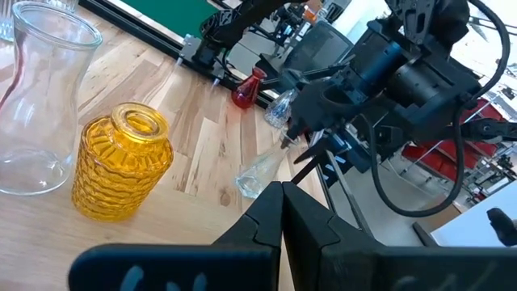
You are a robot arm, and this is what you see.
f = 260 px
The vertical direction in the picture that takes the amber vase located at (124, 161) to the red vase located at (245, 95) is up.
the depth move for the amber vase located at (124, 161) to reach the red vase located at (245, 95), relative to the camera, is farther
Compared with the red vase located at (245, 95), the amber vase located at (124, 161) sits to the left in the photo.
